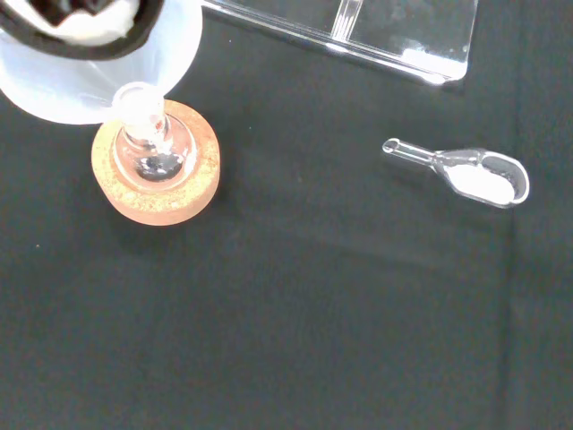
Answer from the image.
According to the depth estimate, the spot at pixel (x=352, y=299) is 0.365 meters from the camera.
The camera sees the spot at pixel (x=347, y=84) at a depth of 0.416 meters.
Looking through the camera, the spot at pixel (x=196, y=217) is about 0.367 meters away.
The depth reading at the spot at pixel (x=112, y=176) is 0.339 meters.
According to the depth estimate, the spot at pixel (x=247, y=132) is 0.392 meters from the camera.
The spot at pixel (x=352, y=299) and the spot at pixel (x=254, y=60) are 0.191 meters apart.
